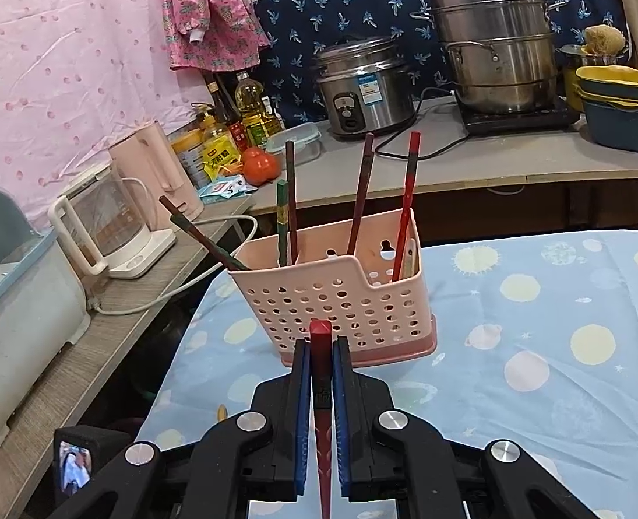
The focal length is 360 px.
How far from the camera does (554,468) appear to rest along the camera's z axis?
209 millimetres

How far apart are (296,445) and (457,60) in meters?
0.823

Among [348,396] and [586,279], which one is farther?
[586,279]

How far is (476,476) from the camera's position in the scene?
0.206 feet

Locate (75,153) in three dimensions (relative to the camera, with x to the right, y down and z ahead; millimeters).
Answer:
(-613, -268, 730)

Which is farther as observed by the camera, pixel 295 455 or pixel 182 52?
pixel 182 52

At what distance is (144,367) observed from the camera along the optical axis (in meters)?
0.685

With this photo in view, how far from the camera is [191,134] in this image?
36.78 inches

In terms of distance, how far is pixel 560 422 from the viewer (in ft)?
0.782

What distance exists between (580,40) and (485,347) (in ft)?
3.145

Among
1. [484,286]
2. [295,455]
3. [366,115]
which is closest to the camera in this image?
[295,455]

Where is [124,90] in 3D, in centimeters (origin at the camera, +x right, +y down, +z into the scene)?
(-57.5, -50.1, 87.2)

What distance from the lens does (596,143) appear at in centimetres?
54.8

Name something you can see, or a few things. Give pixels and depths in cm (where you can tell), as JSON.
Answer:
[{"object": "counter", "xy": [525, 150], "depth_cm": 60.9}, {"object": "kettle", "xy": [117, 219], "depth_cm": 62.4}, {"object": "holder", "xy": [337, 295], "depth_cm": 33.3}, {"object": "steel steamer pot", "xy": [492, 46], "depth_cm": 57.7}, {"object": "red chopstick", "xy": [321, 423]}, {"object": "rice cooker", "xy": [365, 87], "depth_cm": 82.2}]

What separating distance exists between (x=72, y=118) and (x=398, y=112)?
0.852m

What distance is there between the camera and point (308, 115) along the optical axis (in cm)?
128.0

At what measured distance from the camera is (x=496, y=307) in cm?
37.5

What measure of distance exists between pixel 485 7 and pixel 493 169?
34.5 centimetres
